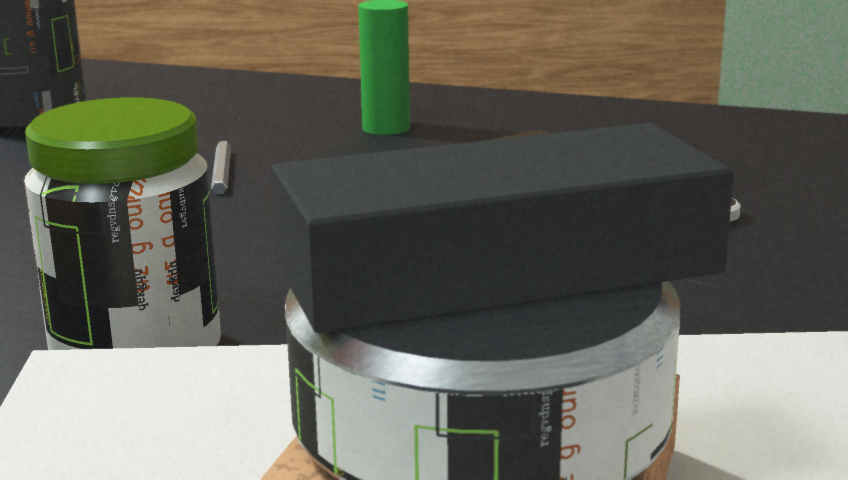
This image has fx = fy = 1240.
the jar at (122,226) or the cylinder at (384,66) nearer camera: the jar
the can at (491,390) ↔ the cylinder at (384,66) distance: 51 centimetres
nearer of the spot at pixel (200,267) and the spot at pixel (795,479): the spot at pixel (795,479)
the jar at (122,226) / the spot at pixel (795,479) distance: 24 centimetres
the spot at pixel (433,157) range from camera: 27 centimetres
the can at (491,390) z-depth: 23 centimetres
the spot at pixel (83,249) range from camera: 43 centimetres
